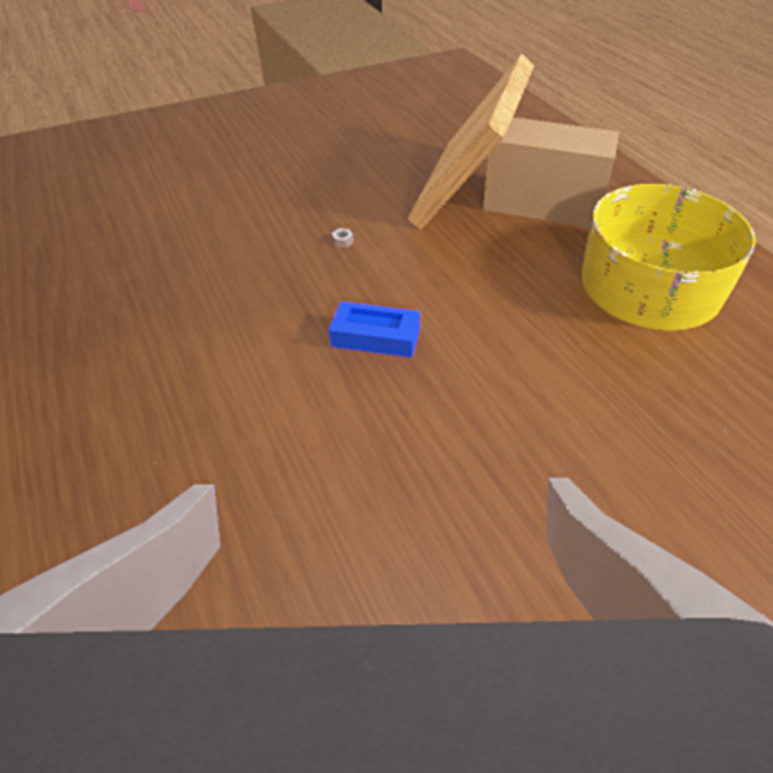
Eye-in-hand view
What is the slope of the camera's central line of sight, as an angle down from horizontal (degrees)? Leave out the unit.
48
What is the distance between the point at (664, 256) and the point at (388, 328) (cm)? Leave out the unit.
26
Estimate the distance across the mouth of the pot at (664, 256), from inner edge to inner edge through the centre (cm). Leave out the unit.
12
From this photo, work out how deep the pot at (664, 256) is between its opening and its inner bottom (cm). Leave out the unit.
5
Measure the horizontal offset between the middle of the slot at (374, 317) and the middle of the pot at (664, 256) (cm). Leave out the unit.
24
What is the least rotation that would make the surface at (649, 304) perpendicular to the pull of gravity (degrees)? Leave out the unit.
87
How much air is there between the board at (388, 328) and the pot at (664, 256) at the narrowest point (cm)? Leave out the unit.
14
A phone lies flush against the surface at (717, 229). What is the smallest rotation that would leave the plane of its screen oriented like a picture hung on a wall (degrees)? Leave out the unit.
1
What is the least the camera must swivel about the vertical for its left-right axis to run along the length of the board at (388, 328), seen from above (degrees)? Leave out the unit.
13
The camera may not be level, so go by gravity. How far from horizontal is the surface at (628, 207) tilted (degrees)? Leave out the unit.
89
